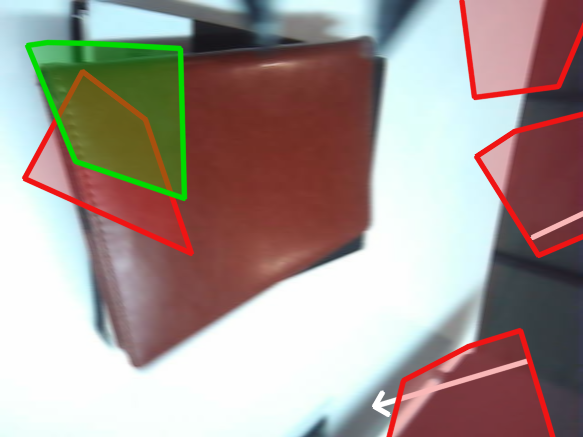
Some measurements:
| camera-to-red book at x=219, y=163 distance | 22 centimetres |
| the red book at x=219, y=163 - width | 15 centimetres |
